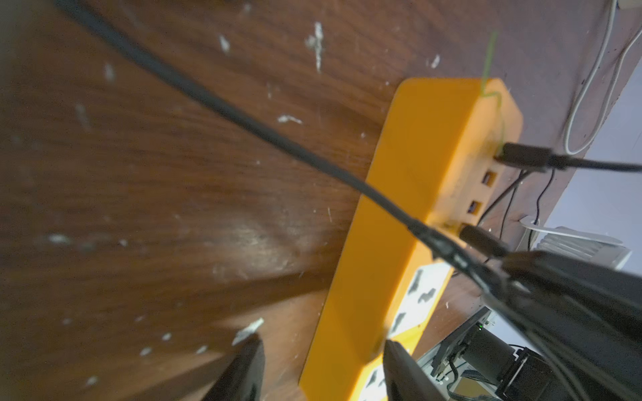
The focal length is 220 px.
gripper translation to the orange-yellow power strip: Right by 0.042 m / up by 0.080 m / forward by 0.015 m.
